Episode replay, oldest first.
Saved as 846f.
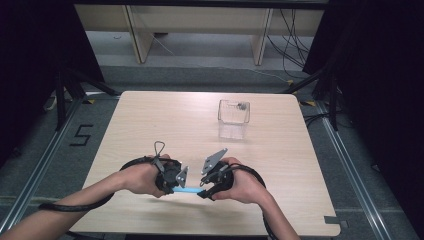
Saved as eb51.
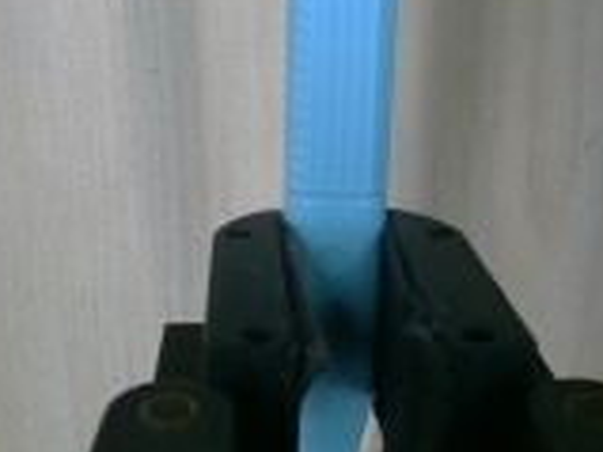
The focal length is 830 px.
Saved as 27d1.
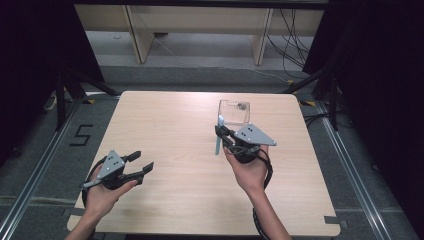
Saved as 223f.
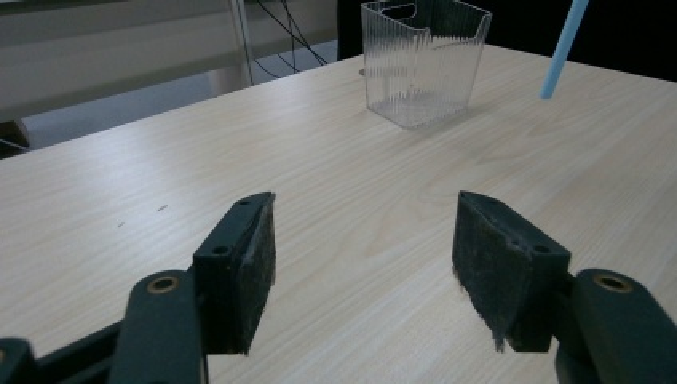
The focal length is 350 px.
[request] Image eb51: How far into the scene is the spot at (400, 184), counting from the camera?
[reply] roughly 163mm
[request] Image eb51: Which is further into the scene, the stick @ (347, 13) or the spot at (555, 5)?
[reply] the spot at (555, 5)
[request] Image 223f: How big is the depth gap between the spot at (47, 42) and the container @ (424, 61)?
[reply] roughly 815mm
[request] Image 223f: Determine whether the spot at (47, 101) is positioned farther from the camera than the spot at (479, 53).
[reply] yes
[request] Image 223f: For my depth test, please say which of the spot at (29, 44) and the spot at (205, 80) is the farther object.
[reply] the spot at (205, 80)
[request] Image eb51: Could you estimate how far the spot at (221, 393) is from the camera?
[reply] roughly 72mm
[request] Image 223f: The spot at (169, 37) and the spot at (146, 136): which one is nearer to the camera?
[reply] the spot at (146, 136)
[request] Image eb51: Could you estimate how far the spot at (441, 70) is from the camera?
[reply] roughly 158mm
